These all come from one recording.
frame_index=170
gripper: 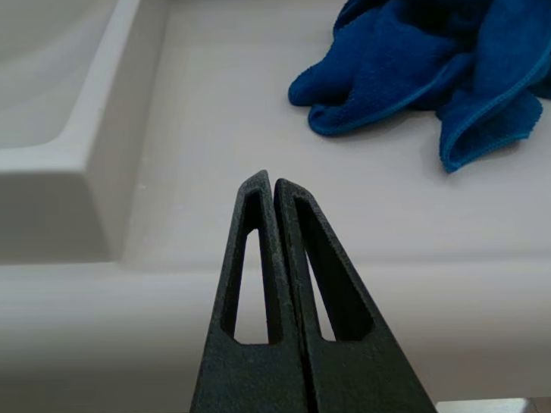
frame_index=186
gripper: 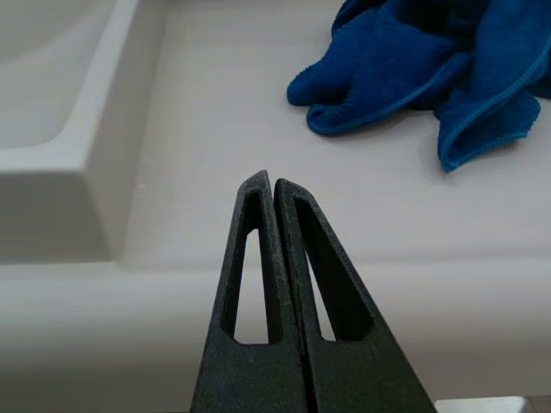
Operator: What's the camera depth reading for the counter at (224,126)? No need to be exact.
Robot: 0.31 m
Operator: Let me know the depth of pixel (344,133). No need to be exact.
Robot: 0.31 m
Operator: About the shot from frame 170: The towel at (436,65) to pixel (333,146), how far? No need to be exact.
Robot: 0.09 m
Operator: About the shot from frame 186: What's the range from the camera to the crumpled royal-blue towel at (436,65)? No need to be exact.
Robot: 0.33 m
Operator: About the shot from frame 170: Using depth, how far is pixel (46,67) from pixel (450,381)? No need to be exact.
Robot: 0.41 m
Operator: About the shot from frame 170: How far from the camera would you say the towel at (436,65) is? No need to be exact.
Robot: 0.33 m
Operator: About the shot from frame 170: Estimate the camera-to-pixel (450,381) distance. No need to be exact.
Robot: 0.23 m
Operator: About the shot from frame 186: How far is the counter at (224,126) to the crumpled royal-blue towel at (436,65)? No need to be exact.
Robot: 0.14 m
